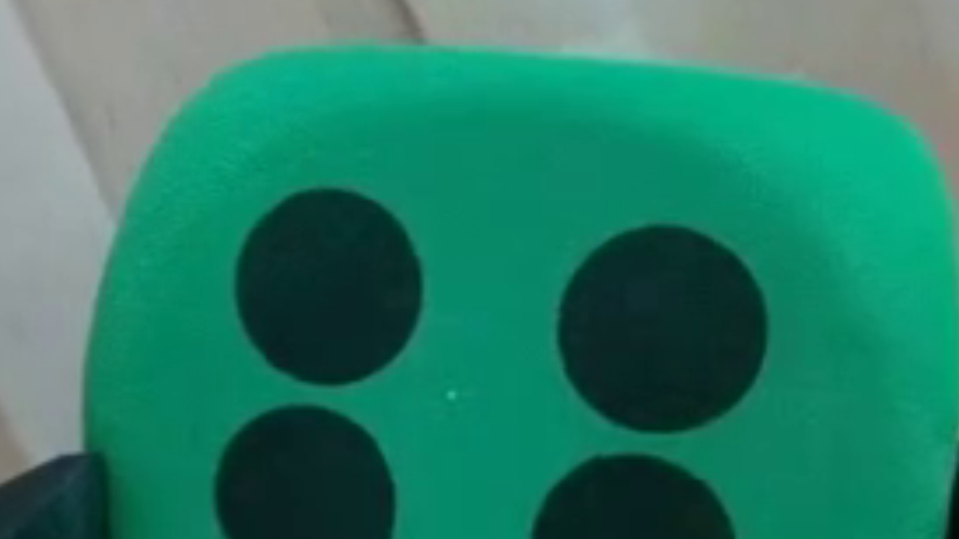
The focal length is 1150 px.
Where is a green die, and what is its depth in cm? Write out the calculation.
Pixel: (523, 390)
Endpoints: (105, 459), (939, 528)
Span in the image = √((939 − 105)² + (528 − 459)²) = 837 px
Physical span ≈ 7.3 cm
Depth = focal length × physical span ÷ span in the image = 1150 × 7.3 ÷ 837 = 10.0 cm
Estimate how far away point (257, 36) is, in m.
0.178
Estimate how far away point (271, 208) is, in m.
0.101
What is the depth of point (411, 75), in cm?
10.0
